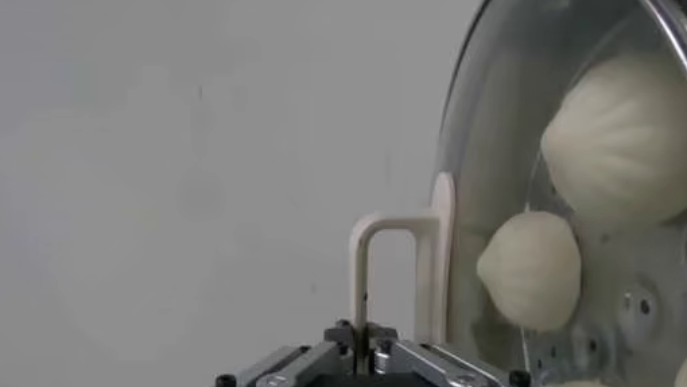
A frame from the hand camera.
### Measure the width of the baozi at (530,256) from the image. Give it in centimetres. Just the number.
6.1

